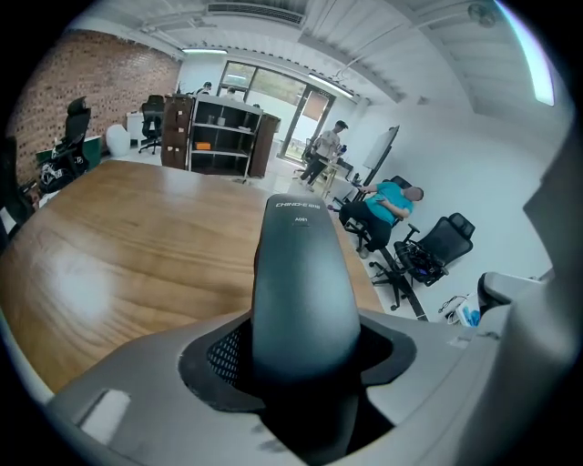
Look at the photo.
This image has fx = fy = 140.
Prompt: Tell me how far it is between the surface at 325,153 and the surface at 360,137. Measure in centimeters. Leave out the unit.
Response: 146.1

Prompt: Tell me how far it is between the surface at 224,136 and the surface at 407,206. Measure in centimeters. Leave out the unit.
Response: 235.7

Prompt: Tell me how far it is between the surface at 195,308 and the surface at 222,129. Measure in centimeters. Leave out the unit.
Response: 196.3

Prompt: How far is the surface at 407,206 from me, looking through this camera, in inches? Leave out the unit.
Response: 51.0

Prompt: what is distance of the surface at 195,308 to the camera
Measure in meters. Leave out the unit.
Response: 0.129

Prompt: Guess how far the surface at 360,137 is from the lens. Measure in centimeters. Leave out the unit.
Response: 267.5

